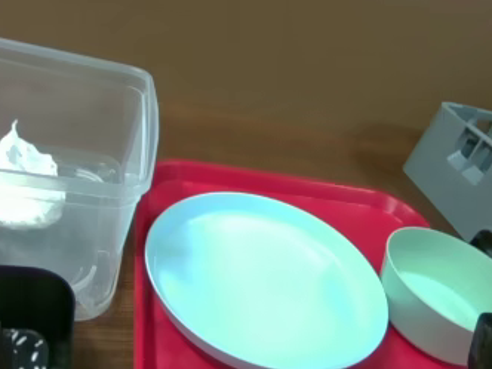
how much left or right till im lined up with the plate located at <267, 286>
right by 0.020 metres
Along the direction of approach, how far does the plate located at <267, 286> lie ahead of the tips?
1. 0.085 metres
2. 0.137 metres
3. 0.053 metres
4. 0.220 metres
4.
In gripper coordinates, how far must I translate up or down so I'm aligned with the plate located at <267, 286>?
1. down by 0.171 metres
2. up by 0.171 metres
1.
